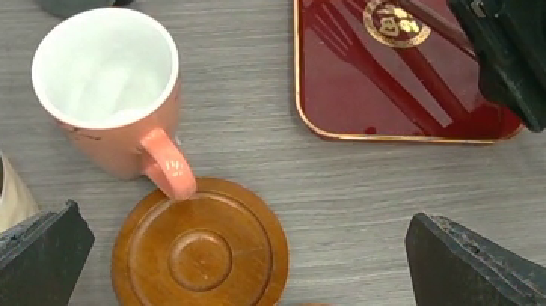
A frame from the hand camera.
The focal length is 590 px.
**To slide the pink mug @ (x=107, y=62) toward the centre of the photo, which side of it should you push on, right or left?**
left

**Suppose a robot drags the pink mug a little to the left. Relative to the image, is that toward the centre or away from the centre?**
away from the centre

